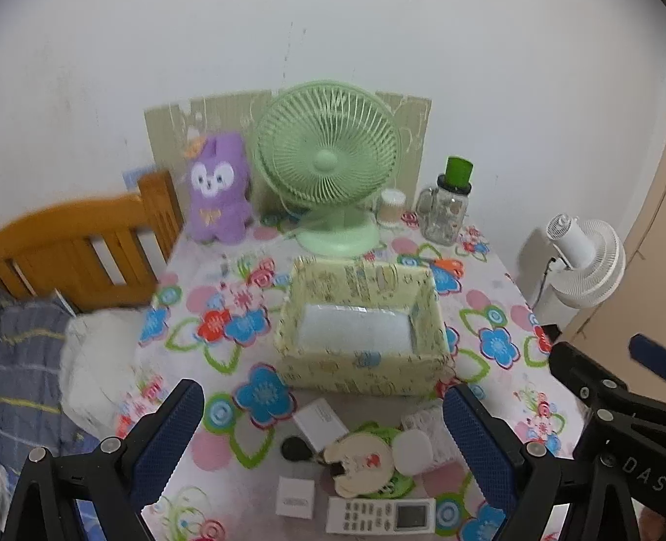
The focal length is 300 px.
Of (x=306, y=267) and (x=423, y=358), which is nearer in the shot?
(x=423, y=358)

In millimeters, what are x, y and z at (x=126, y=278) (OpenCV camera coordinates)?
(-591, 10, 715)

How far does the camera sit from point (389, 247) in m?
0.607

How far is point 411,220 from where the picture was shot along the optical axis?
0.691 m

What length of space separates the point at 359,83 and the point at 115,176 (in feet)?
1.897

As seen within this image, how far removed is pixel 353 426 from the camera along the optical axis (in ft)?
1.113

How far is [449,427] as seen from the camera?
0.099 meters

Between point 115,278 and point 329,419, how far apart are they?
782 millimetres

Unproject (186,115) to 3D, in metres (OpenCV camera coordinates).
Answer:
(-0.293, -0.324, 0.502)

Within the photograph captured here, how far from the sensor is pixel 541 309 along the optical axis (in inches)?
46.00

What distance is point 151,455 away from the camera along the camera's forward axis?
61mm

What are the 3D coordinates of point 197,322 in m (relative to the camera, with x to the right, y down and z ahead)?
(-0.219, 0.082, 0.446)

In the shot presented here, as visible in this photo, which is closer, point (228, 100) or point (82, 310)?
point (228, 100)

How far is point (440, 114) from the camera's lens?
0.567 metres

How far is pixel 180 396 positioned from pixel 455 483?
35.4 centimetres

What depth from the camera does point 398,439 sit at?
298mm

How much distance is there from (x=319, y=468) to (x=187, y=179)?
0.567 meters

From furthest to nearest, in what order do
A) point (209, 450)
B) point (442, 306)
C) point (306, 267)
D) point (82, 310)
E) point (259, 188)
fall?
point (82, 310) > point (259, 188) > point (442, 306) > point (306, 267) > point (209, 450)

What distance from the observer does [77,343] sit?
19.53 inches

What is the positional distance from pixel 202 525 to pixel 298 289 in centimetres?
33.8

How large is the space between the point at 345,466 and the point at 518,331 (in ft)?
1.258

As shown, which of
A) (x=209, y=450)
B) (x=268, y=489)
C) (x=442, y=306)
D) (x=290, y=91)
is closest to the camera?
(x=268, y=489)

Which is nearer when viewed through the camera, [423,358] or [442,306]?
[423,358]
